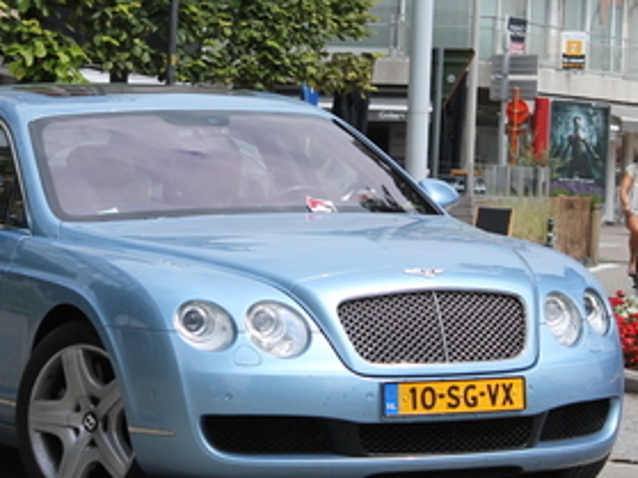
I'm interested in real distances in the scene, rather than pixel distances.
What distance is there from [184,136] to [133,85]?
767mm

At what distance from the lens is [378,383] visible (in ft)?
27.4

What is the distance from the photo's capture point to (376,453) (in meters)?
8.45

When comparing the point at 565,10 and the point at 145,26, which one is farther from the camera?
the point at 565,10

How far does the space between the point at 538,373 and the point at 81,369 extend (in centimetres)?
160

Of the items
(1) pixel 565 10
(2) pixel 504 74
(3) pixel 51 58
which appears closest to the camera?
(3) pixel 51 58

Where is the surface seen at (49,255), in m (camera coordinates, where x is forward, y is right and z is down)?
(9.05, -0.99, 0.06)

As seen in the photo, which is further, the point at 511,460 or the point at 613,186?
the point at 613,186

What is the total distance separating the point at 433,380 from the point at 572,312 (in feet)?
2.66

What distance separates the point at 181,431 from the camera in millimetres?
8291

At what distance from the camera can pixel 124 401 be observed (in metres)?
8.45

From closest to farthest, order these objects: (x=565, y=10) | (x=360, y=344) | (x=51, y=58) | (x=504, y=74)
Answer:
(x=360, y=344), (x=51, y=58), (x=504, y=74), (x=565, y=10)

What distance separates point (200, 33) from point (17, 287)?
69.5 ft

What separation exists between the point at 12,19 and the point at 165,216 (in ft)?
64.5

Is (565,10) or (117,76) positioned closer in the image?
(117,76)

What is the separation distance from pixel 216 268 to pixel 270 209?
1090 millimetres

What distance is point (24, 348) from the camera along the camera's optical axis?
905 centimetres

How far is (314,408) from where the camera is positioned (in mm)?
8271

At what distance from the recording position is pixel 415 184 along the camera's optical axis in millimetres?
10406

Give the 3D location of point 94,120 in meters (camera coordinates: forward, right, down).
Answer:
(9.94, -0.90, -0.48)

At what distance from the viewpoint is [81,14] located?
29.1 m

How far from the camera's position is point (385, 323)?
27.6ft

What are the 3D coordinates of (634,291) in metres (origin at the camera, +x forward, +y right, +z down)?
(28.97, 3.66, 0.61)
